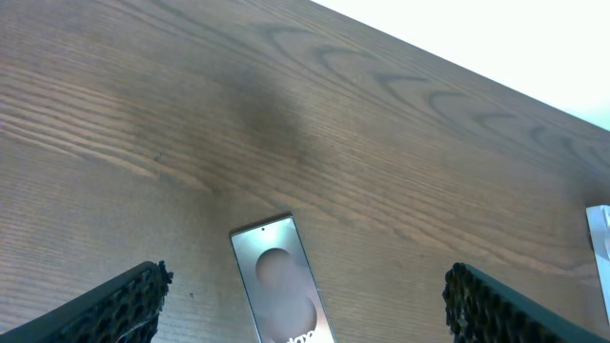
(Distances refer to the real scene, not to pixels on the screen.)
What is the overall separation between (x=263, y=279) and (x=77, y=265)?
7.01 inches

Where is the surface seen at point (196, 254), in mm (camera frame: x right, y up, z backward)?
(-117, -88, -328)

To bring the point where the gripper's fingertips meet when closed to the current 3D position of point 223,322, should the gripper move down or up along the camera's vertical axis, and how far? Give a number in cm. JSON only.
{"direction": "down", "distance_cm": 12.1}

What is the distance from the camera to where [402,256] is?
40.9cm

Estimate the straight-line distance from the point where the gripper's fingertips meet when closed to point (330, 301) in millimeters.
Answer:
291

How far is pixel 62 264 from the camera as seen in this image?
0.941ft

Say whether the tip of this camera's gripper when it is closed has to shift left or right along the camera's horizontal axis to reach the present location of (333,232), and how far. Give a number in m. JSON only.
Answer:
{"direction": "right", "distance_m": 0.033}

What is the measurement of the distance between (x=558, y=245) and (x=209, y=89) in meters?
0.605

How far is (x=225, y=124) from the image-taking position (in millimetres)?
385

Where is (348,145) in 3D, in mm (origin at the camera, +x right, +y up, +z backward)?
(57, 37, -436)

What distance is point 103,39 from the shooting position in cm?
36.8

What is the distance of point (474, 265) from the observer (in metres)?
0.444

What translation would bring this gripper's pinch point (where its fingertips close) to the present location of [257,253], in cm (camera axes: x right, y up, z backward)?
(-5.3, -5.6, -24.4)

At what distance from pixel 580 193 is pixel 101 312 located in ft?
2.496

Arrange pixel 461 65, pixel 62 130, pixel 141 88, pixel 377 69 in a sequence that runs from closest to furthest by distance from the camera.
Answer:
pixel 62 130
pixel 141 88
pixel 377 69
pixel 461 65

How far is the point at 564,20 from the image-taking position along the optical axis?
0.468 meters

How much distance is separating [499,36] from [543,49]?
8.2cm

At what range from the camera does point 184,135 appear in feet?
1.193

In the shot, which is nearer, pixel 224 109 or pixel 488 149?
pixel 224 109

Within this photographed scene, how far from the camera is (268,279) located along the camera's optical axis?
33.5 centimetres

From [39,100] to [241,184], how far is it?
0.750ft

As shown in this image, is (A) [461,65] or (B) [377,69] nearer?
(B) [377,69]

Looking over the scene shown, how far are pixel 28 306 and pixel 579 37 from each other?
0.789 metres

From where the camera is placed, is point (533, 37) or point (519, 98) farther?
point (519, 98)

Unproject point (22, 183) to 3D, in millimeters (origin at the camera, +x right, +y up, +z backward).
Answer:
(-276, -11, -296)

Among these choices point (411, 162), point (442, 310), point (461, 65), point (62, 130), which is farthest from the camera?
point (461, 65)

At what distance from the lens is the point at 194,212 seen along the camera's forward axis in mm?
340
